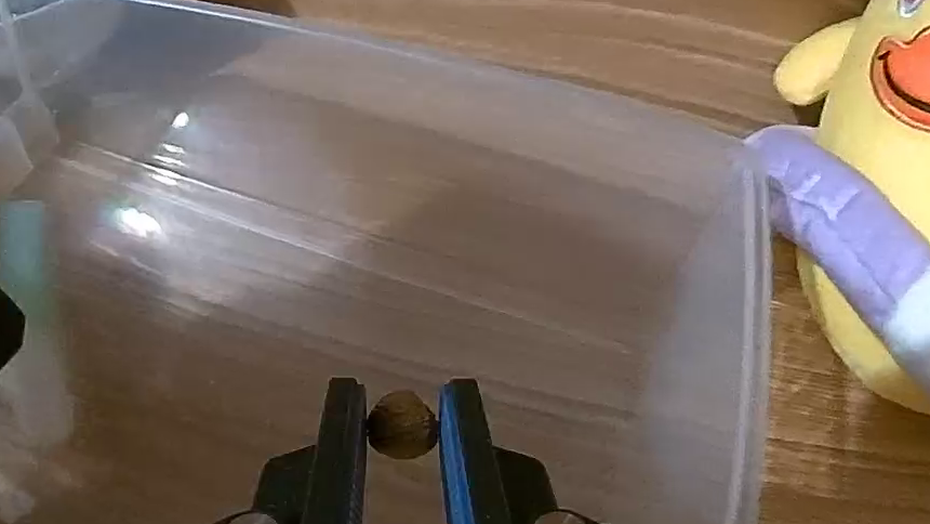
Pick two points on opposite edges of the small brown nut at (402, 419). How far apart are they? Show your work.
Physical size: about 1.3 cm
Edge pixels: (402, 391), (402, 460)
Size in the image = 460 - 391 = 69 px
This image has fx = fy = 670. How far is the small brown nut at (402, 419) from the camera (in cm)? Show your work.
Depth = focal length * physical size / size in the image = 670 * 1.3 / 69 = 12.6 cm
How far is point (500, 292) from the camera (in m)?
0.21
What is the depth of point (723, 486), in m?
0.09
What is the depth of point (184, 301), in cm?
20.0
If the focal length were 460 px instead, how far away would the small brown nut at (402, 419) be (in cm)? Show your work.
Depth = focal length * physical size / size in the image = 460 * 1.3 / 69 = 8.7 cm
